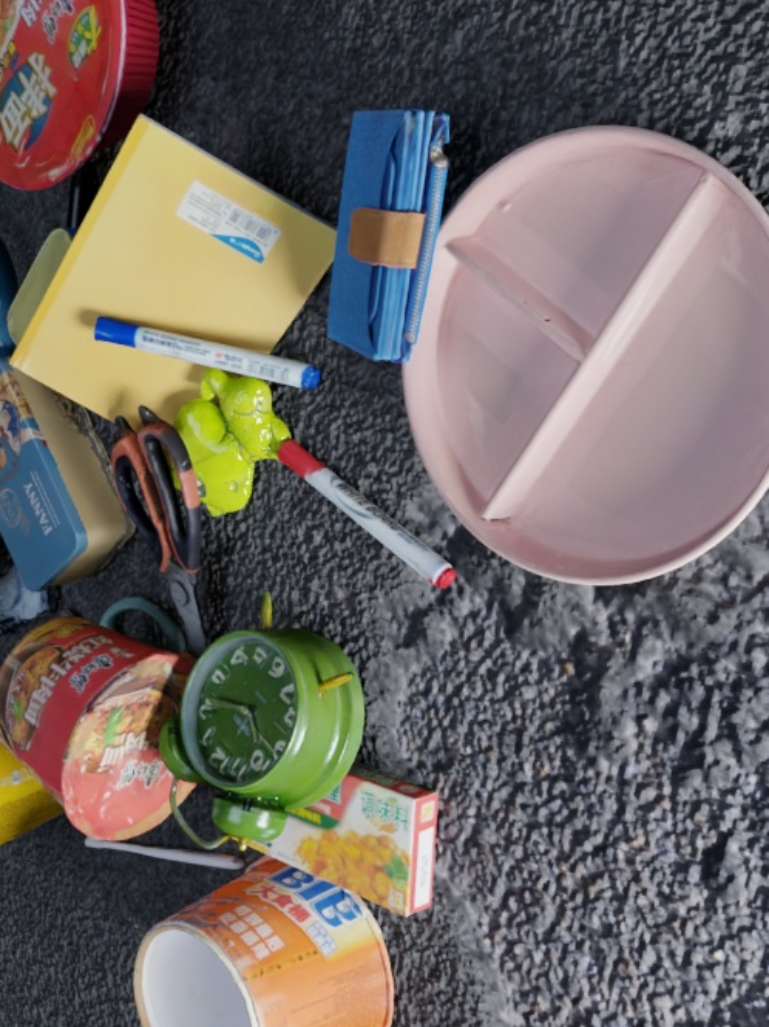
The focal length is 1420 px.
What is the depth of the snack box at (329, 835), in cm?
91.4
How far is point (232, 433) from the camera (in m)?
0.913
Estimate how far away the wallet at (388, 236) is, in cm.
78.5
